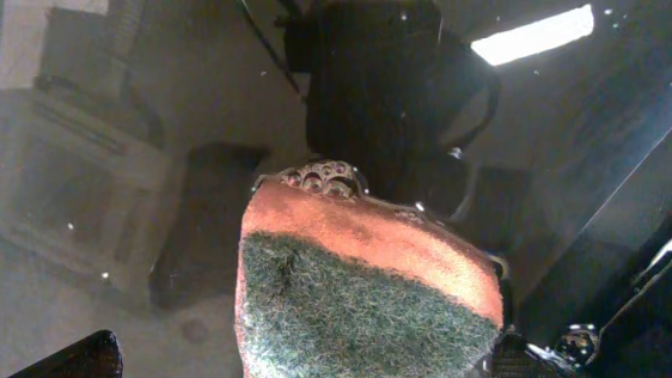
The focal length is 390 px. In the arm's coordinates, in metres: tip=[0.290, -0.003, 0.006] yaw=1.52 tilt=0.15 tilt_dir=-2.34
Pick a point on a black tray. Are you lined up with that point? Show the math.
Black tray: pixel (67, 239)
Spot straight below the gripper: (305, 353)
Error right in the image ≈ -0.066 m
Error up in the image ≈ 0.022 m
Image right, in the arm's axes = (cos(yaw), sin(yaw)) = (cos(1.52), sin(1.52)) = (0.051, 0.999)
Image up, in the arm's axes = (-sin(yaw), cos(yaw)) = (-0.999, 0.051)
Move = error right × image right + error up × image up = -0.066 × (0.051, 0.999) + 0.022 × (-0.999, 0.051) = (-0.025, -0.065) m
Target = tip + move = (0.290, -0.003) + (-0.025, -0.065) = (0.265, -0.068) m
Length of the move = √((-0.025)² + (-0.065)²) = 0.070 m
Lined up (within 0.02 m)? 0.070 ≥ 0.02, so no
